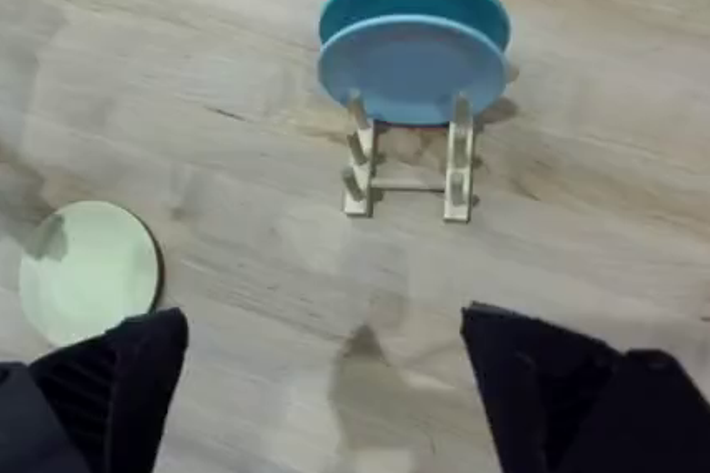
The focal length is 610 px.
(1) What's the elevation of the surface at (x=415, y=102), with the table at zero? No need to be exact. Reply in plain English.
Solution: Its height is 4 cm.
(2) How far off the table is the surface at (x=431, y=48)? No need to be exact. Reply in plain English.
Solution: It's 9 cm up.
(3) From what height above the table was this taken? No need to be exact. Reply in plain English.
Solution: The camera is at 42 cm.
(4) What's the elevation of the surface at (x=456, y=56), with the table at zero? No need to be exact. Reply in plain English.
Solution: Its height is 9 cm.
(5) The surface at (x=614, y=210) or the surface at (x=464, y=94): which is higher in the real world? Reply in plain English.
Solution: It's the surface at (x=464, y=94).
